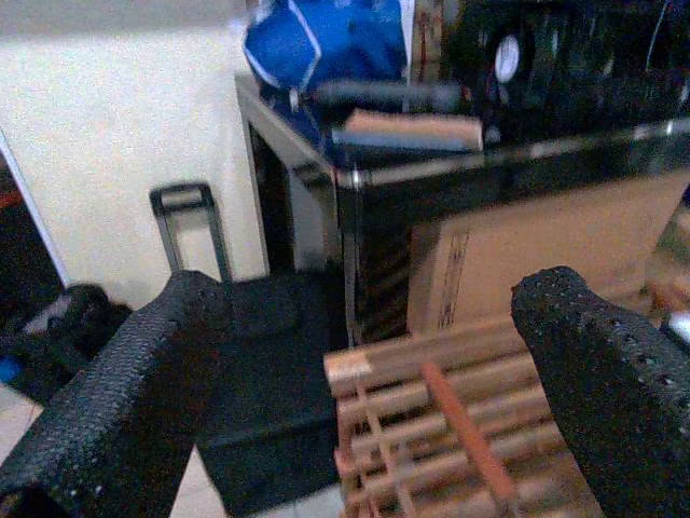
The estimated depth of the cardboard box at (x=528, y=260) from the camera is 58.6 centimeters.
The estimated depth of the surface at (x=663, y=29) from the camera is 63.7 centimeters.
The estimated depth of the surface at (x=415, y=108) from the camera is 56.4 centimeters.
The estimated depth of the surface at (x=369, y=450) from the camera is 42.3 centimeters.
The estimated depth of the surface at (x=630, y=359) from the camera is 6.6 centimeters.
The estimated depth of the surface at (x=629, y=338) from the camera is 6.9 centimeters.
